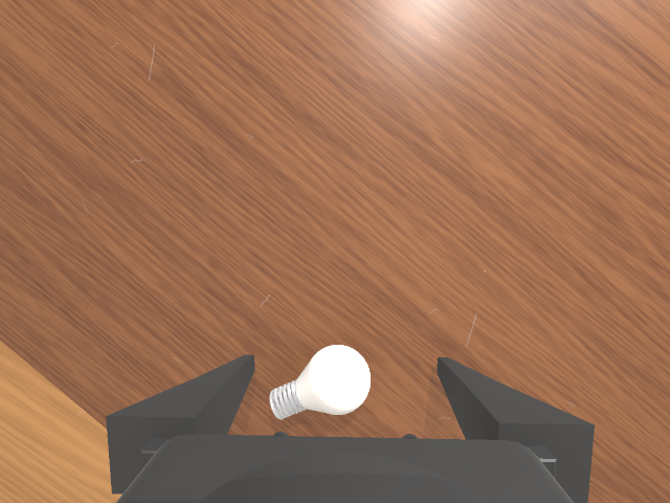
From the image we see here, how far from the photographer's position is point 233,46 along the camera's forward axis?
0.16 meters

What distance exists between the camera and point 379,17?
151 millimetres

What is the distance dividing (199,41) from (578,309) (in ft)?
0.69

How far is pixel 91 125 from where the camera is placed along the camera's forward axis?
0.554 feet

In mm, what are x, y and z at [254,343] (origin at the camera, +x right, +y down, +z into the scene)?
(-40, 46, 174)

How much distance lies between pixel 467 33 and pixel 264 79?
9.0 centimetres

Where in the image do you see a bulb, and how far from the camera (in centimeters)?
(326, 385), 14.2 centimeters

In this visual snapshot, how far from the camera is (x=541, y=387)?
0.16 meters

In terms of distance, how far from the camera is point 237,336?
174mm

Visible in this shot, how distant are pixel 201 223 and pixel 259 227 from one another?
0.03 metres

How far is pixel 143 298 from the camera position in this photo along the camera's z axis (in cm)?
17.7

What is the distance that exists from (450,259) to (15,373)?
0.24 metres

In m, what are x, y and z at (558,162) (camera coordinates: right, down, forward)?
(0.097, -0.038, 0.151)

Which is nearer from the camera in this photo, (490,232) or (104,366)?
(490,232)

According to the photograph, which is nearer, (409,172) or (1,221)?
(409,172)

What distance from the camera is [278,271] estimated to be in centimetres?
16.8

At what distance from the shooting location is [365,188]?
16.0 centimetres
